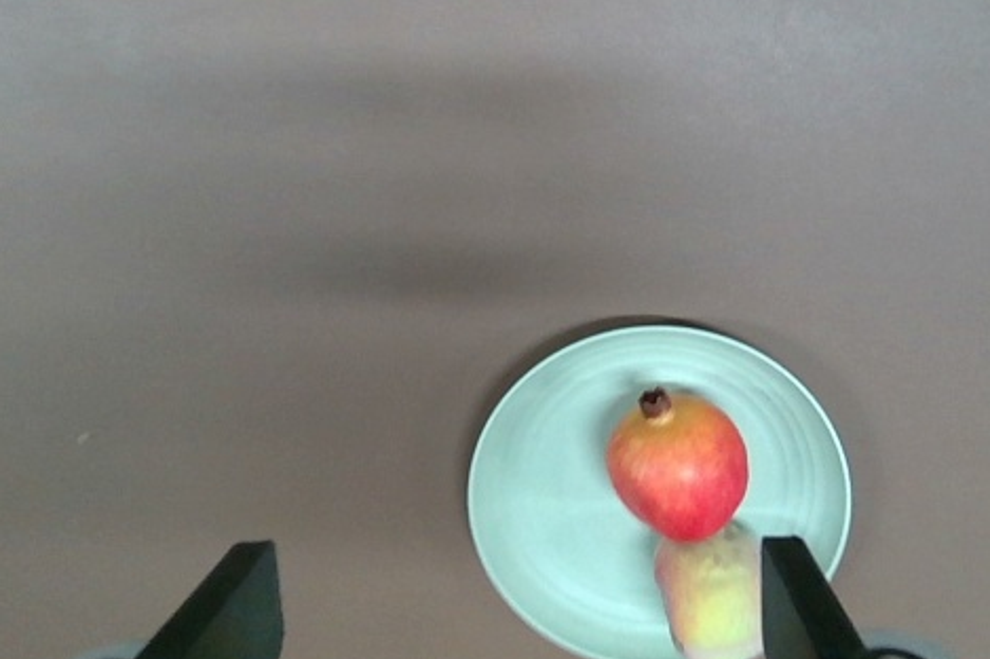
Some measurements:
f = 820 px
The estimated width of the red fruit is 8 centimeters.
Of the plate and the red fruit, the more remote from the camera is the plate.
